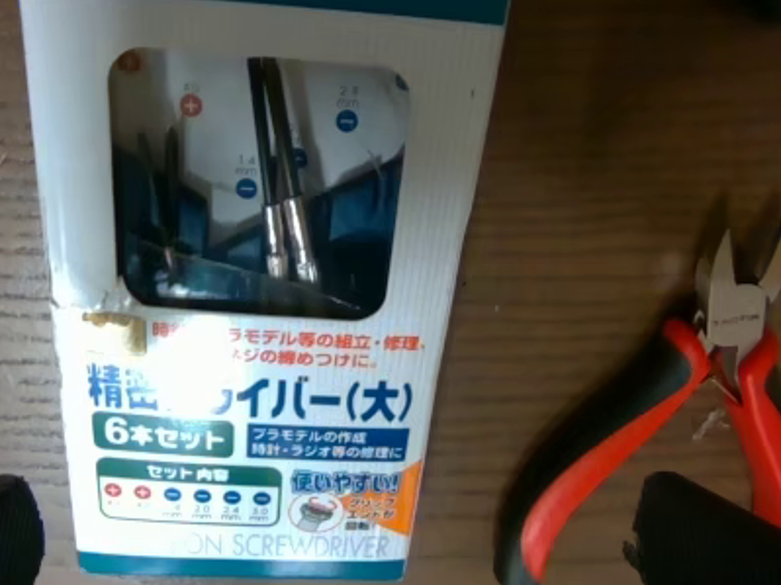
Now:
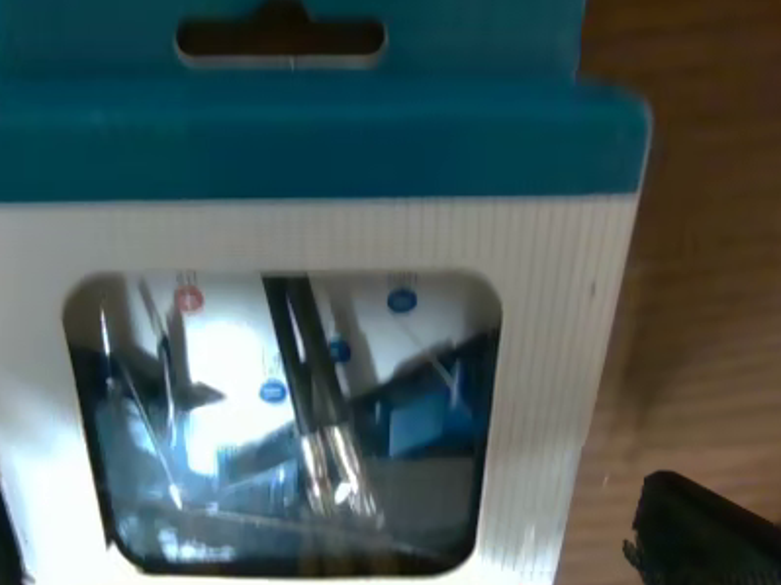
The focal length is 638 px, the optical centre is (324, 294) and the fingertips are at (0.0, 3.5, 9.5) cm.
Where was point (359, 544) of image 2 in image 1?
[301, 294]
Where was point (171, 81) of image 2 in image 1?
out of view
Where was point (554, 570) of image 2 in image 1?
[444, 327]
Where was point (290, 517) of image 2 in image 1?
[252, 269]
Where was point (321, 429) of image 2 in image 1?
[281, 202]
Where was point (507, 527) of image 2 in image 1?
[409, 284]
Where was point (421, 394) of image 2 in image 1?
[355, 196]
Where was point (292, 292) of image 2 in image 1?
[268, 83]
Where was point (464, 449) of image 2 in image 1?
[383, 237]
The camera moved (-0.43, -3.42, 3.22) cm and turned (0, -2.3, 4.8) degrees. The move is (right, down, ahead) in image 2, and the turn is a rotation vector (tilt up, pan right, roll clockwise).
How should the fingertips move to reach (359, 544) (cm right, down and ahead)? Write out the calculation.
In image 1: (301, 294)
Lens distortion: small
Corrected for the turn = (301, 294) rotated by (0, 2.3, -4.8) degrees = (327, 295)
Parallax in y = 295 - 544 = -249 px
Pixels from centre = 295 - 294 = 1 px
Depth = (focal length · move down - pixels from centre · move ahead) / parallax = (638 · (-3.42) - 1 · 3.22) / (-249) = (-2181.96 - 3.22) / (-249) = -2185.18 / (-249) = 8.8 cm
Right of the camera = (x - centre x) · depth / focal length = (359 - 324) · 8.8 / 638 = 0.5 cm
Down from the camera = (y - centre y) · depth / focal length = (544 - 294) · 8.8 / 638 = 3.4 cm
Offset = (right, down, depth) - fingertips = (0.5, 3.4, 8.8) - (0.0, 3.5, 9.5) = (0.5, -0.1, -0.7) cm
Is that point where the fingertips would close? yes
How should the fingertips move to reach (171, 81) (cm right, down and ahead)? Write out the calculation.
In image 1: out of view, so can't triangulate
Depth ≈ 7.5 cm
Right of the camera = (x - centre x) · depth / focal length = (171 - 324) · 7.5 / 638 = -1.8 cm
Down from the camera = (y - centre y) · depth / focal length = (81 - 294) · 7.5 / 638 = -2.5 cm
Offset = (right, down, depth) - fingertips = (-1.8, -2.5, 7.5) - (0.0, 3.5, 9.5) = (-1.8, -6.0, -2.0) cm
Is that point where the fingertips would close? no
